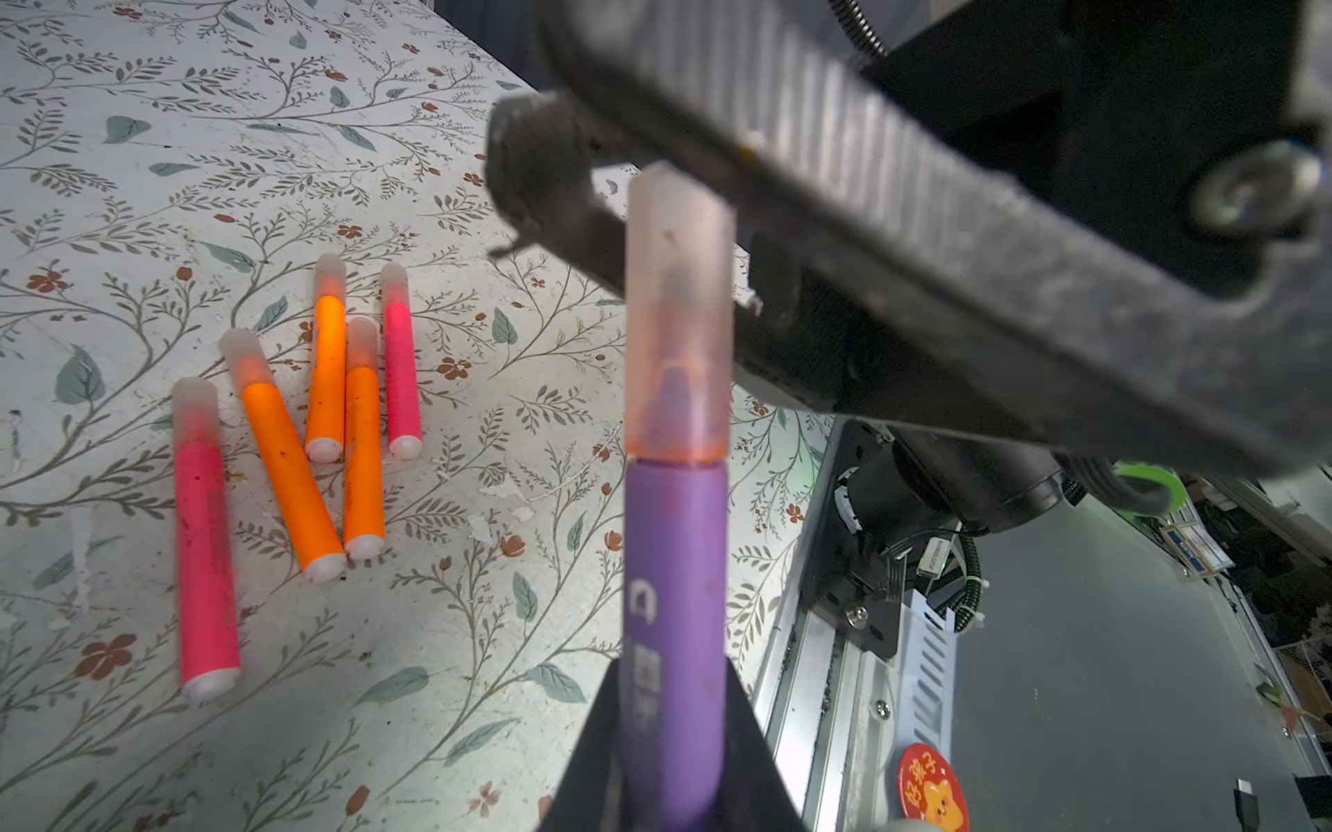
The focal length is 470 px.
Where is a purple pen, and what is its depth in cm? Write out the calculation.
Position in the image: (659, 579)
Edge pixels: (626, 496), (727, 498)
Size in the image = sqrt((727 - 626)^2 + (498 - 496)^2) = 101 px
Physical size: about 1.3 cm
Depth = focal length * physical size / size in the image = 470 * 1.3 / 101 = 6.0 cm
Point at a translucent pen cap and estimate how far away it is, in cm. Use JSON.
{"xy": [196, 426], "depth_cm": 20.7}
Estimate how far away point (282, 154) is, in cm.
33.5
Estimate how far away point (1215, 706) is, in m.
0.432
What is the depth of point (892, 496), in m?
0.321
